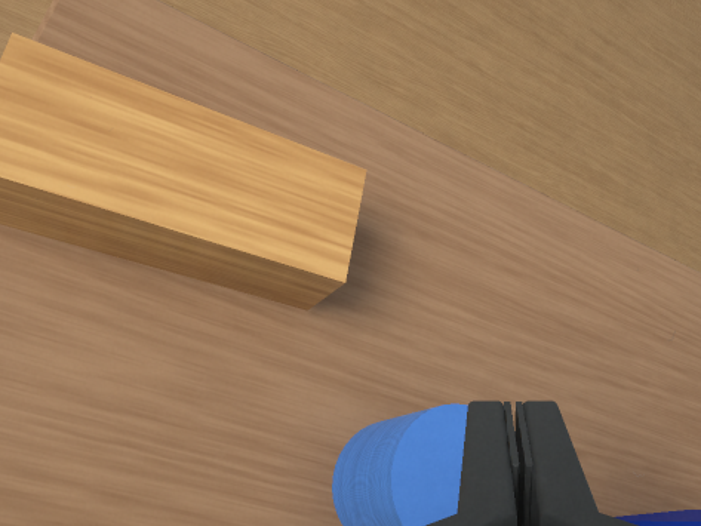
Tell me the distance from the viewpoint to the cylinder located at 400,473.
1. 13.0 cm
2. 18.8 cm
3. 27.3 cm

2. 18.8 cm

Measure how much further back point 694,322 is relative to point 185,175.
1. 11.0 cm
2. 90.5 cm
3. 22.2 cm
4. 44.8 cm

1. 11.0 cm

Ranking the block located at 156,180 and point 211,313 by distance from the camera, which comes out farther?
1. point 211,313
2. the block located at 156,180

1. point 211,313

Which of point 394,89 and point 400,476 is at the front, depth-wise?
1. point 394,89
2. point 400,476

2. point 400,476

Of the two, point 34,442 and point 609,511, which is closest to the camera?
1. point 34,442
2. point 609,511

1. point 34,442

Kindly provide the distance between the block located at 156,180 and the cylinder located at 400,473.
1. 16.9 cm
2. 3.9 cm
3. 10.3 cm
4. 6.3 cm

3. 10.3 cm

